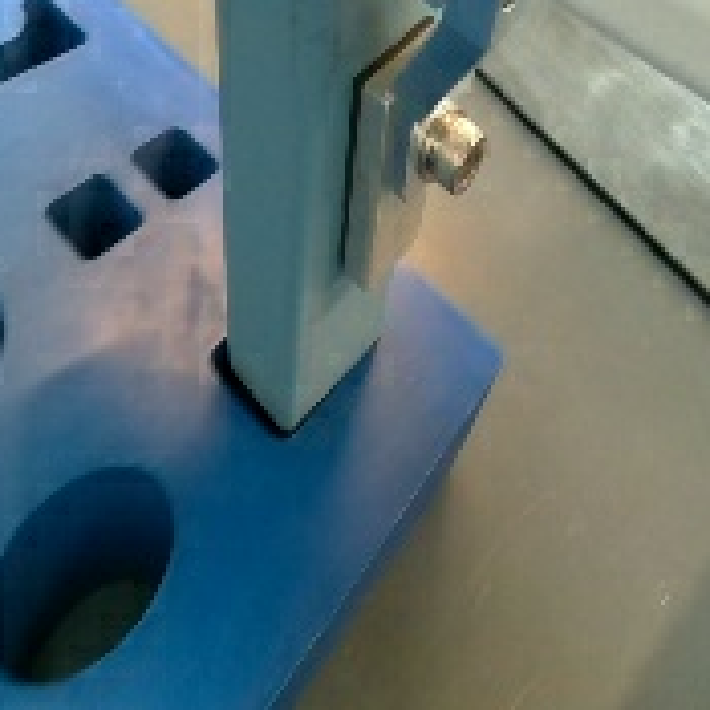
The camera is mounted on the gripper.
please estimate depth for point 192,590 13.8 cm
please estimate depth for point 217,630 13.4 cm
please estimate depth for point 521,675 20.0 cm
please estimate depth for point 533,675 20.1 cm
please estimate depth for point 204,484 15.4 cm
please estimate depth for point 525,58 36.0 cm
